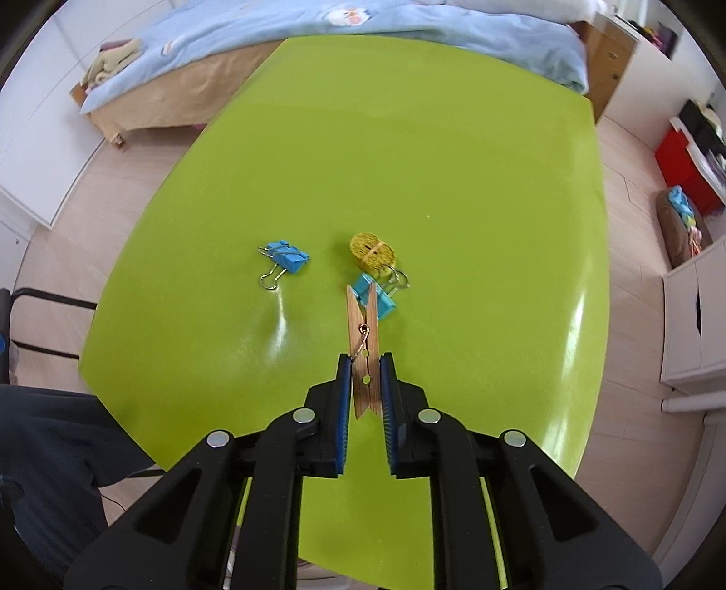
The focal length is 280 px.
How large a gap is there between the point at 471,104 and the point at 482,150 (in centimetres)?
7.6

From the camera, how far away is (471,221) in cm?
18.3

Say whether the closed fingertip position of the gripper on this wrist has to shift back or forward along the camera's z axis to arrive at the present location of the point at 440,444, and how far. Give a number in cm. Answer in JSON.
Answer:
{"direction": "back", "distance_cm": 6.3}

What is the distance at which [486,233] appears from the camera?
0.179 m

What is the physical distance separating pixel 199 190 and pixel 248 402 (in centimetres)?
19.0

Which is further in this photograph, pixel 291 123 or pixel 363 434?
pixel 291 123

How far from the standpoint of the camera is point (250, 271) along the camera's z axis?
0.595 feet

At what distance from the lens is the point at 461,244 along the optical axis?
177 mm

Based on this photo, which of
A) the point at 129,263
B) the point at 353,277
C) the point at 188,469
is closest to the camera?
the point at 188,469

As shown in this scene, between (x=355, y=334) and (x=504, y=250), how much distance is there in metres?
0.125

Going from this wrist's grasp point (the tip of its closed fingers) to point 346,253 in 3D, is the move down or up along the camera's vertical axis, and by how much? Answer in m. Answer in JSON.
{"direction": "up", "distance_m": 0.063}

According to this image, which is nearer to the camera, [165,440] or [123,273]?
[165,440]

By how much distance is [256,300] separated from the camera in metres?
0.175

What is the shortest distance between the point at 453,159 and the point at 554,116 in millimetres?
184

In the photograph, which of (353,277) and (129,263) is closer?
(353,277)

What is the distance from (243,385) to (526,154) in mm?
296

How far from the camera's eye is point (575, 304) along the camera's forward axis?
16.0 cm

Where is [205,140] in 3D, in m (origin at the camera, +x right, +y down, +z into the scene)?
(-0.173, -0.170, 0.238)

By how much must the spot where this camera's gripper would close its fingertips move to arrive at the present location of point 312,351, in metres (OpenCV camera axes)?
(-0.031, -0.003, 0.033)

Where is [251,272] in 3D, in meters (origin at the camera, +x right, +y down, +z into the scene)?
(-0.077, -0.015, 0.181)

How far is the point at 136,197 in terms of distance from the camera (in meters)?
0.773

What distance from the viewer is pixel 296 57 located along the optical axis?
0.937 ft

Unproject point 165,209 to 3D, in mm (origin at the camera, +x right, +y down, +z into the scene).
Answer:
(-189, -81, 211)

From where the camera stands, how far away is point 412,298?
6.63 inches

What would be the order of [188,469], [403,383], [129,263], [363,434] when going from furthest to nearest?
[129,263], [363,434], [403,383], [188,469]

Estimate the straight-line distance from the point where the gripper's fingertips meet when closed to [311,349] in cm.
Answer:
4.6

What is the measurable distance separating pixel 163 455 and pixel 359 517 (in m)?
0.150
